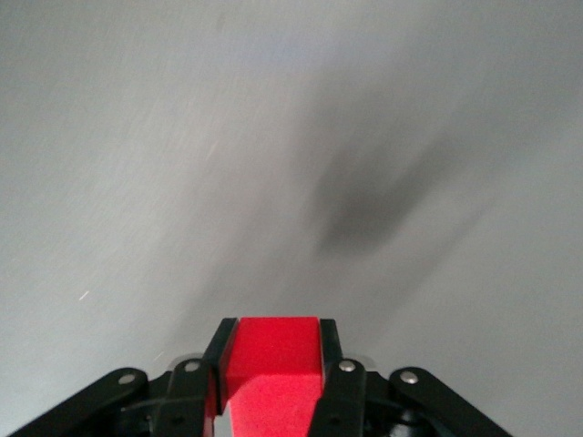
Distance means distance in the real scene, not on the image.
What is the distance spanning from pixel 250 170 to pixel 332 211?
0.053 meters

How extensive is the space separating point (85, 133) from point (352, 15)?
0.152 meters

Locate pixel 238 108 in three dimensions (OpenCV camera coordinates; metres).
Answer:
(-0.029, -0.058, 0.185)

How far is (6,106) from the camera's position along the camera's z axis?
18.4 centimetres

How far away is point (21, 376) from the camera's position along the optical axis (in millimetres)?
265

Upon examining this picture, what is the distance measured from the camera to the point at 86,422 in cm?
9.2

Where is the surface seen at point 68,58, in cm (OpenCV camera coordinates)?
(-11.2, -8.1, 17.4)

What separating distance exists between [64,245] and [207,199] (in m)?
0.098

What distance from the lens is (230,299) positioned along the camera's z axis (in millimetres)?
236

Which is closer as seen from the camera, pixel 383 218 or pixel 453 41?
pixel 453 41

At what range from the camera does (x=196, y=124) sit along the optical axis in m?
0.188

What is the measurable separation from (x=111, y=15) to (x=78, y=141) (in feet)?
0.222

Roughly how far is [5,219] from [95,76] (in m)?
0.108

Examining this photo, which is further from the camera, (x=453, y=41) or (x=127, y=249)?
(x=127, y=249)

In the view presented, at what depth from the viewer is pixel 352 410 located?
0.290ft

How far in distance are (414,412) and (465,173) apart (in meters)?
0.146

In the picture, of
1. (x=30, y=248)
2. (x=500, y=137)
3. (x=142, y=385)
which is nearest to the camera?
(x=142, y=385)

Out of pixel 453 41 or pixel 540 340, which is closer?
pixel 453 41

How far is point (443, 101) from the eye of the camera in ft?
0.604

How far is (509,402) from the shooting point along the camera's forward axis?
0.281m

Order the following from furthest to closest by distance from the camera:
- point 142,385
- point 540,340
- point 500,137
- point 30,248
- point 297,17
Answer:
point 540,340 → point 30,248 → point 500,137 → point 297,17 → point 142,385

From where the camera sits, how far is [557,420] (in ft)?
0.951

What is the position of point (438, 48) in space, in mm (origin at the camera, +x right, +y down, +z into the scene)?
(72, -85, 173)
